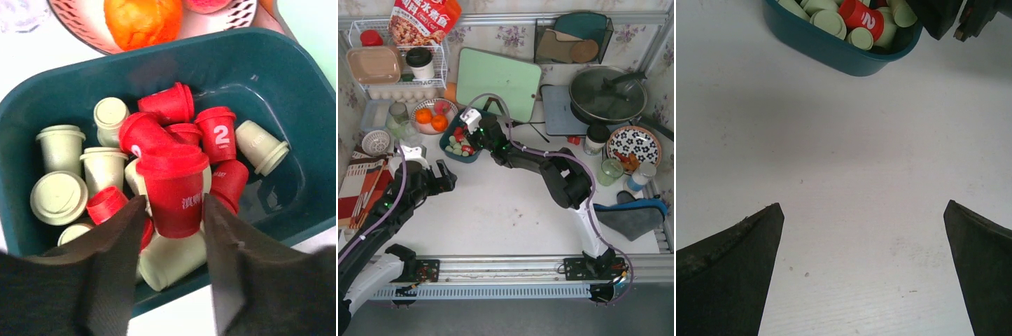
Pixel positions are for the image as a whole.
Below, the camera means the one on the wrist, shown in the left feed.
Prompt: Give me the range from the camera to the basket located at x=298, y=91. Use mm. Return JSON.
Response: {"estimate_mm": 230}

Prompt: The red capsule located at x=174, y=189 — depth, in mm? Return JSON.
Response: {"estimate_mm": 125}

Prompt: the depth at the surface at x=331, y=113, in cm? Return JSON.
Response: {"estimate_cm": 20.9}

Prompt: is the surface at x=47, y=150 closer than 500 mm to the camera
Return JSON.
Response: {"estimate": true}

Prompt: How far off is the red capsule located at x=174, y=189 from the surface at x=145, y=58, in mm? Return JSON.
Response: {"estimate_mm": 122}

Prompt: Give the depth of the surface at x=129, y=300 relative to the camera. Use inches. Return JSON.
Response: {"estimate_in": 4.4}

